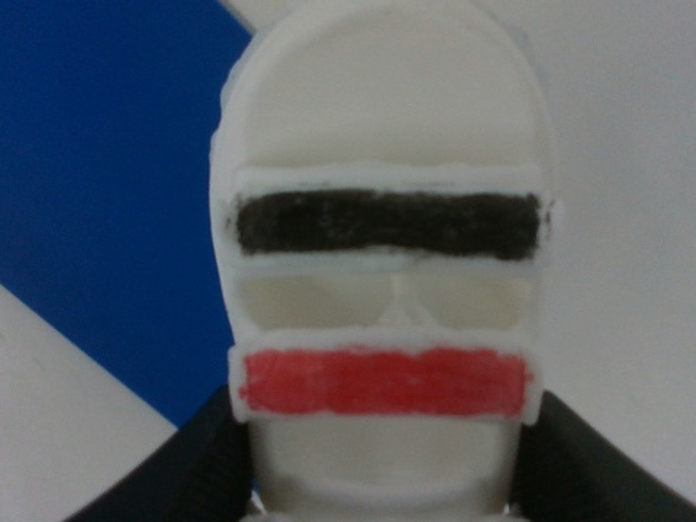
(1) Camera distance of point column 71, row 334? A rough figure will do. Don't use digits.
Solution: Nineteen centimetres
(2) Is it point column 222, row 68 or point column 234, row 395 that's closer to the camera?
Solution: Point column 234, row 395
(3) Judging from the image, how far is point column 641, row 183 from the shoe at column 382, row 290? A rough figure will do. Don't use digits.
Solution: Fourteen centimetres
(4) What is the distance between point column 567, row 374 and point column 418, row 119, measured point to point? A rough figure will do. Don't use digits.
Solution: Fifteen centimetres
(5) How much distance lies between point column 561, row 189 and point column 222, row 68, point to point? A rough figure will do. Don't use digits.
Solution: Eleven centimetres
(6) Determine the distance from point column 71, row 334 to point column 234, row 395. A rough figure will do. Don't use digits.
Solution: Eleven centimetres
